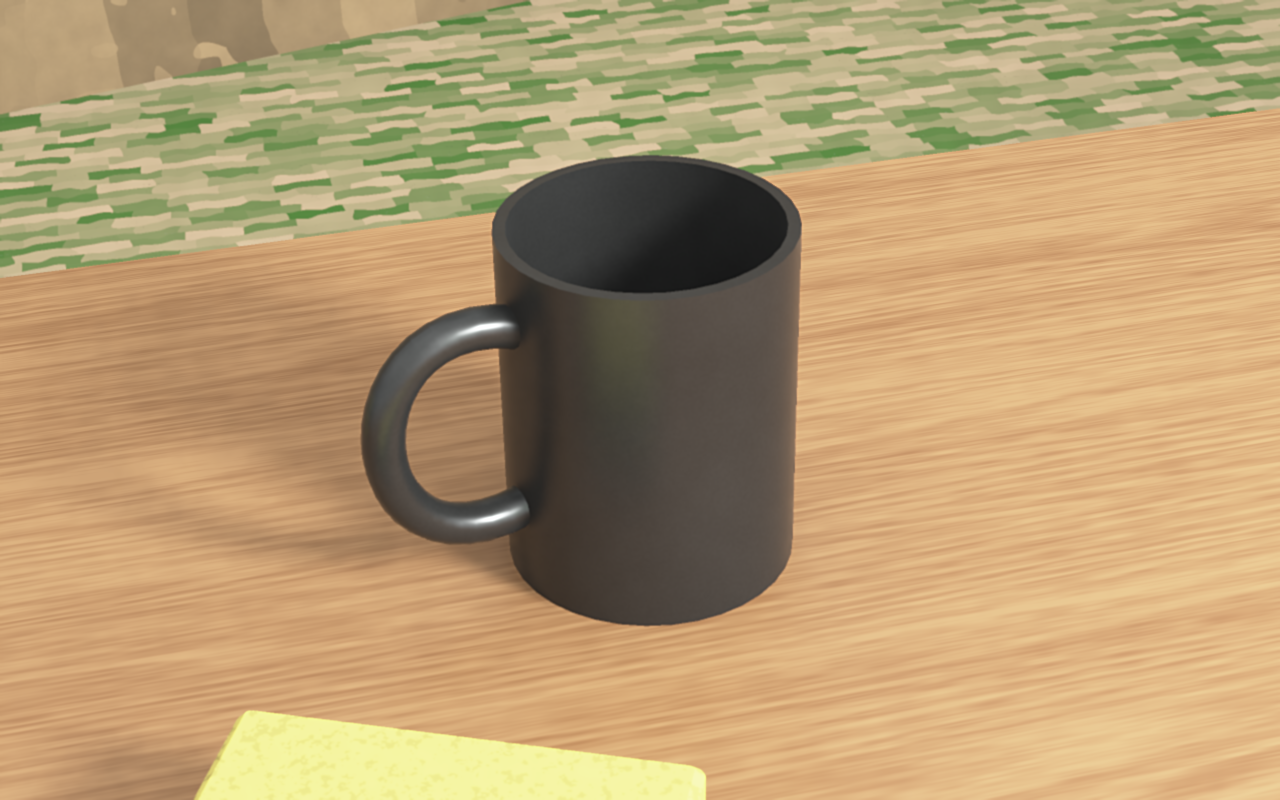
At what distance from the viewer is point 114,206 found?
2.417 metres

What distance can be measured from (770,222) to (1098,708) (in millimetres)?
132

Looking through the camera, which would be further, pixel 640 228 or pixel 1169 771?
pixel 640 228

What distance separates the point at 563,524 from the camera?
1.602 ft

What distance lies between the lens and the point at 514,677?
481mm

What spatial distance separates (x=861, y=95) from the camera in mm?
2639

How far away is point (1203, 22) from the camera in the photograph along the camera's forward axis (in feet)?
9.242

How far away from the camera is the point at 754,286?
458 mm

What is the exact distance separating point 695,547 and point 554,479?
0.036m

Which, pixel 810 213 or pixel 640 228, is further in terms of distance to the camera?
pixel 810 213

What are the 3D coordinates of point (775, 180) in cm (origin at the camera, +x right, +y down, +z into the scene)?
(4.3, -7.0, 68.8)

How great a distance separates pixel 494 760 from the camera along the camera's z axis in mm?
417

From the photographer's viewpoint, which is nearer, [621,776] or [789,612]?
[621,776]

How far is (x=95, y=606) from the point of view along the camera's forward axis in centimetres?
50.5

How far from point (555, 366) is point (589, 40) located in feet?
7.795

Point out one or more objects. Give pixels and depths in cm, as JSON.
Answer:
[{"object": "mug", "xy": [624, 390], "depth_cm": 46.2}]

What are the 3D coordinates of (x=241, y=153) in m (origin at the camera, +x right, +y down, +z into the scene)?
(-0.470, -0.290, 2.527)

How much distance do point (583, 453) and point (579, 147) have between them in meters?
2.077
